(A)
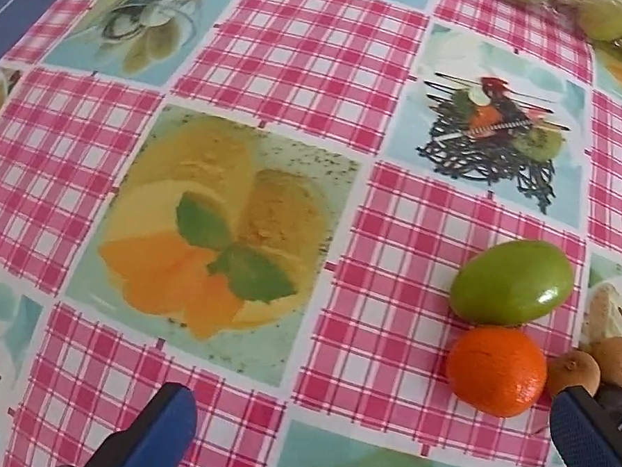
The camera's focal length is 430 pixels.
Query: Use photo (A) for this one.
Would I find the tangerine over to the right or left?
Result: Right
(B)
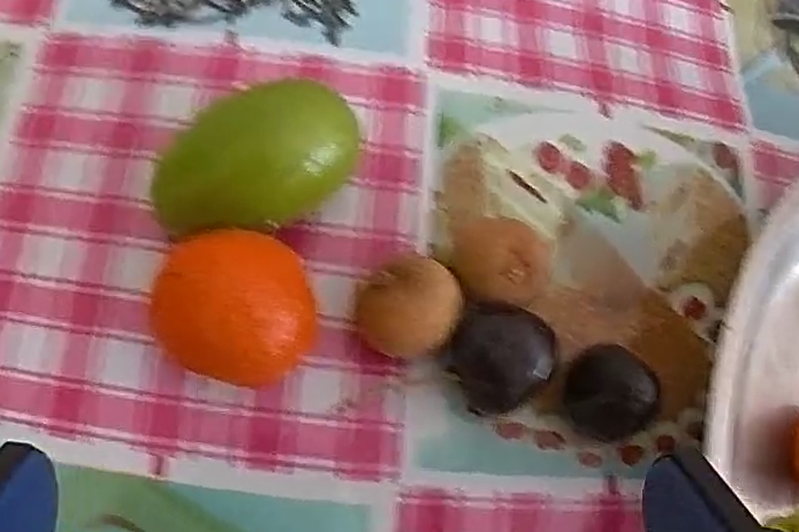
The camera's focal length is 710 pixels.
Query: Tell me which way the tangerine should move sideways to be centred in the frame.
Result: Right
